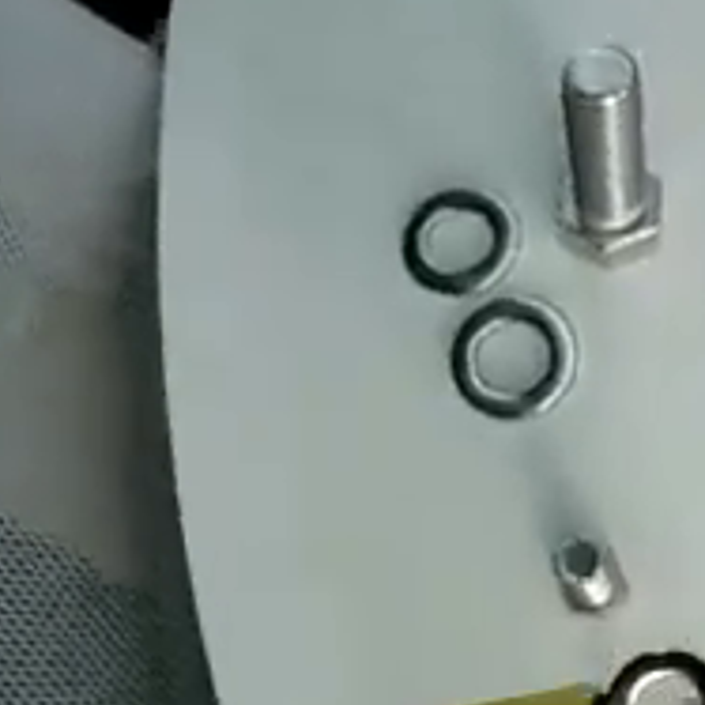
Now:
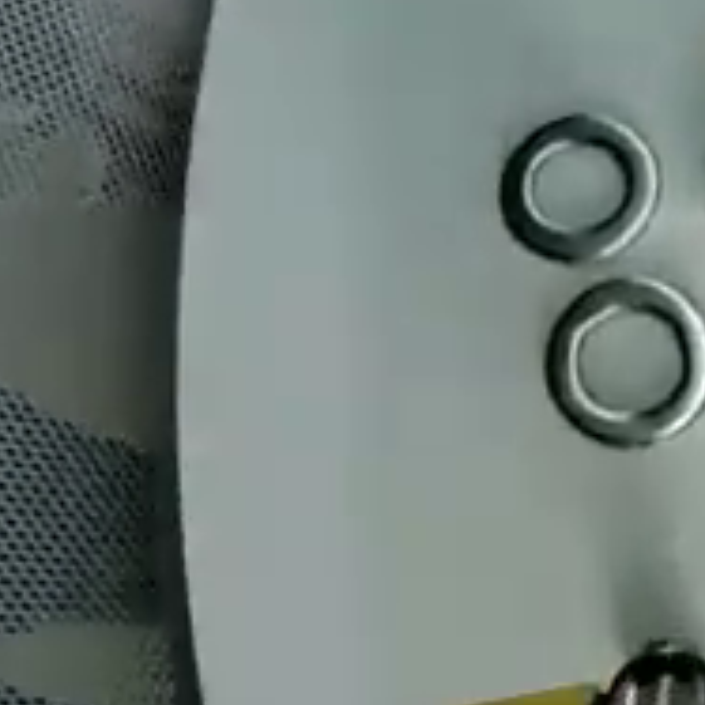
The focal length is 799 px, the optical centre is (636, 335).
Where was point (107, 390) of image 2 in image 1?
[100, 457]
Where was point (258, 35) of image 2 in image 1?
[196, 158]
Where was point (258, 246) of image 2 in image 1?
[218, 319]
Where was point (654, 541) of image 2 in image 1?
[550, 488]
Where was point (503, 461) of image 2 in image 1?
[428, 448]
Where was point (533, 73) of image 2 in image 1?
[414, 159]
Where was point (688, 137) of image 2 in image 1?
[535, 190]
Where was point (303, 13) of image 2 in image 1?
[230, 136]
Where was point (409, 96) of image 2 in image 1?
[322, 190]
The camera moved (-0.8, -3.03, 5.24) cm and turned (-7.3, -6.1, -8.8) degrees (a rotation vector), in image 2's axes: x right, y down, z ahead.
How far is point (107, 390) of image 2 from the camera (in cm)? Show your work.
Same point in image 1: (100, 457)
Lens distortion: too large to triangulate
Depth ~ 18.9 cm
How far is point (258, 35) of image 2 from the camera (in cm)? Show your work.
Same point in image 1: (196, 158)
Lens distortion: too large to triangulate
Depth ~ 19.9 cm
